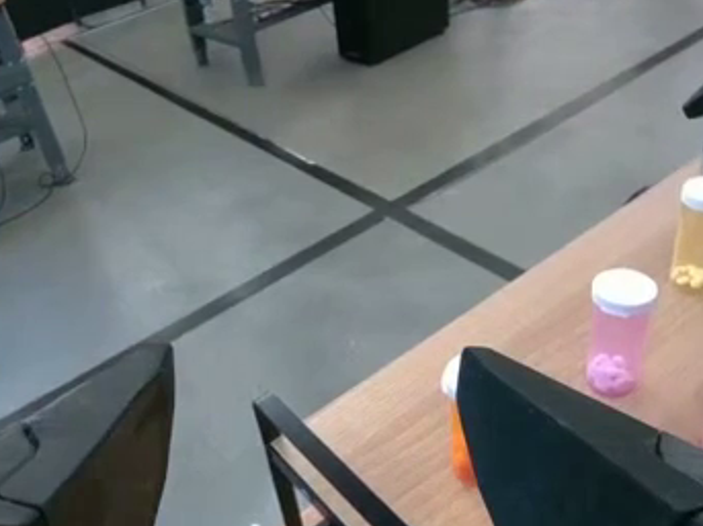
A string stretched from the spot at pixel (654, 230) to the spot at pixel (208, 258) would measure 76 inches.
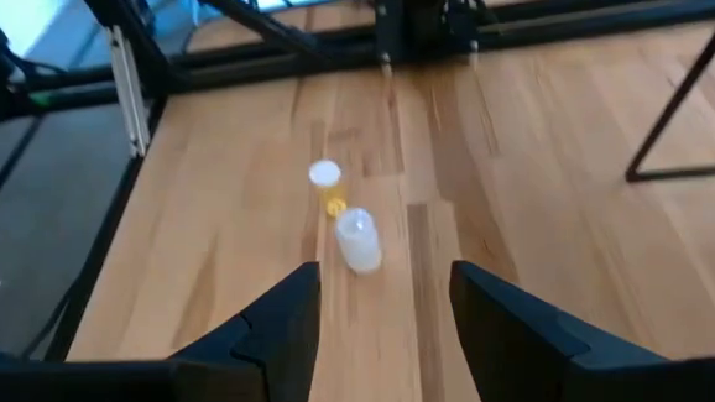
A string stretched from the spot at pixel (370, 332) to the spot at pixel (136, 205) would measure 12 inches.
